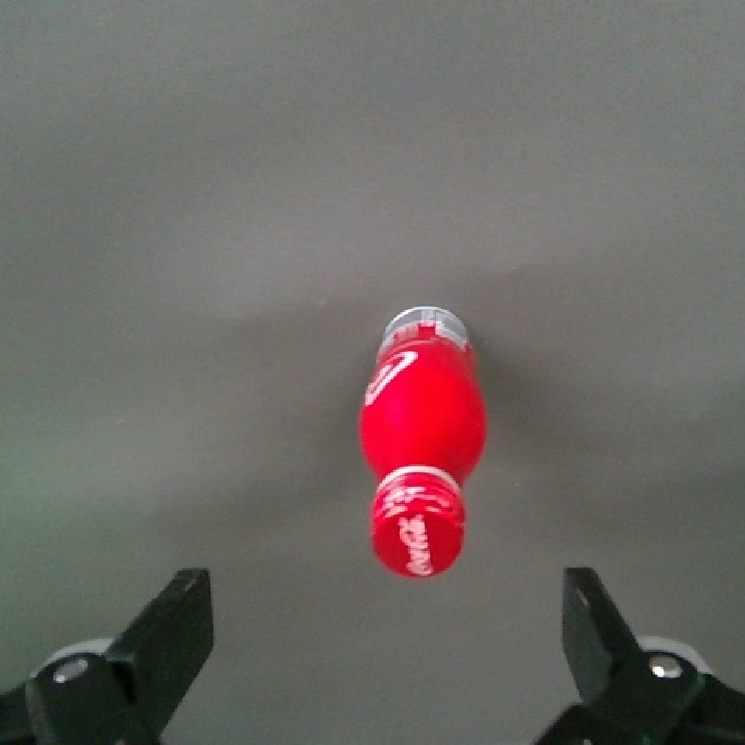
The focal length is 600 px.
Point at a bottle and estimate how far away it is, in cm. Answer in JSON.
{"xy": [422, 419], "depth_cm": 21.4}
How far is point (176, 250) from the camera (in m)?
0.333
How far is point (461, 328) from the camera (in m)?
0.332
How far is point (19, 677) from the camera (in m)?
0.432
